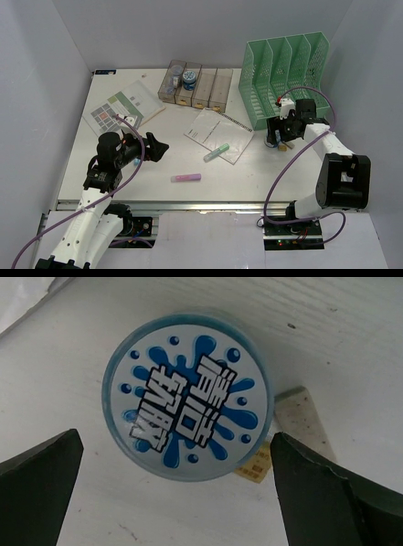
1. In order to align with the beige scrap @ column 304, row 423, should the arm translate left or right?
Right
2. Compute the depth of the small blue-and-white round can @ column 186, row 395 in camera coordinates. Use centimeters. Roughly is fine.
13 centimetres
